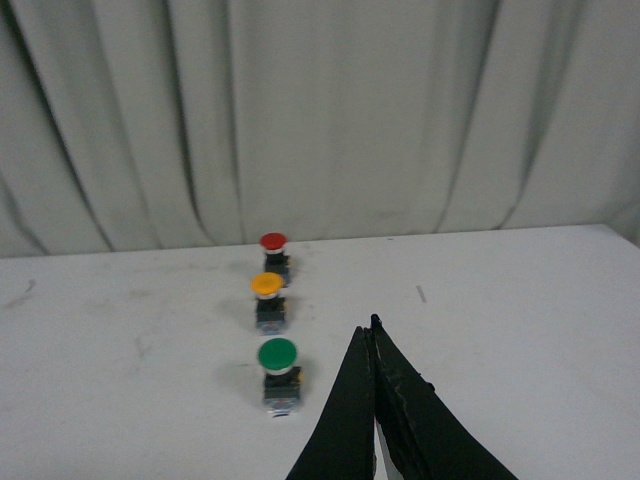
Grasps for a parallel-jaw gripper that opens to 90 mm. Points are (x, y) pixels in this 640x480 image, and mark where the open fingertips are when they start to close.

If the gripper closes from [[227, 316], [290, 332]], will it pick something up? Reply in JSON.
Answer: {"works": false, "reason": "misses"}

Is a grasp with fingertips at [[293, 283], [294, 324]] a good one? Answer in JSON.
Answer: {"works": false, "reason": "slips"}

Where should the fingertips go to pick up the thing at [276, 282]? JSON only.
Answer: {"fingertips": [[244, 305], [292, 298]]}

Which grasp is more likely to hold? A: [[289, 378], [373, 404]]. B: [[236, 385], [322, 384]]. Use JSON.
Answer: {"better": "B", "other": "finger_hits_object"}

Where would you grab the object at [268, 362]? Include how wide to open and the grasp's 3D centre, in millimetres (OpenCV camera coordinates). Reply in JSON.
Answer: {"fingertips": [[249, 378], [308, 368]], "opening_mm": 58, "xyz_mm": [-40, 126, 387]}

